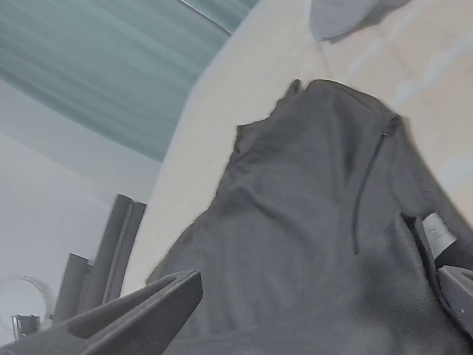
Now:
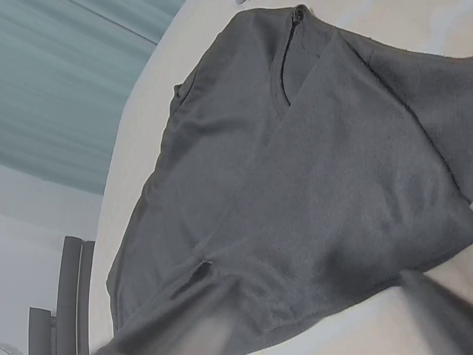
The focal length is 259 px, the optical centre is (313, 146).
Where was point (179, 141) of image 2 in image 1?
[233, 201]
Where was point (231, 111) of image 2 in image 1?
[292, 210]
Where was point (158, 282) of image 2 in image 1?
[194, 334]
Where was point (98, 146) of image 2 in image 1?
[162, 117]
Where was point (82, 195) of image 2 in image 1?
[141, 158]
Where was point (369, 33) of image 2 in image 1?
out of view
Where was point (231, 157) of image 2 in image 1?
[283, 268]
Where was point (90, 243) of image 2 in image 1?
[140, 207]
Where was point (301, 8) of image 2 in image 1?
[395, 121]
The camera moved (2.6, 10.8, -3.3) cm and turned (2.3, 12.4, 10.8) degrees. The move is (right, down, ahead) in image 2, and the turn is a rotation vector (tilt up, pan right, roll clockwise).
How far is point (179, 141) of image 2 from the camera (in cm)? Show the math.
Same point in image 1: (233, 201)
Lens distortion: too large to triangulate
Estimated depth ≈ 30.8 cm
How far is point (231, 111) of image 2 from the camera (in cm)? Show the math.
Same point in image 1: (292, 210)
Lens distortion: small
Without the rotation = (292, 210) rotated by (-2.3, -12.4, -10.8) degrees = (248, 232)
Disparity in y = 232 − 111 = 121 px
Pixels from centre = 232 − 146 = 86 px
Depth = (focal length × move down − pixels from centre × move ahead) / disparity = (259 × 10.8 − 86 × (-3.3)) / 121 = (2797.2 − (-283.8)) / 121 = 3081 / 121 = 25.5 cm
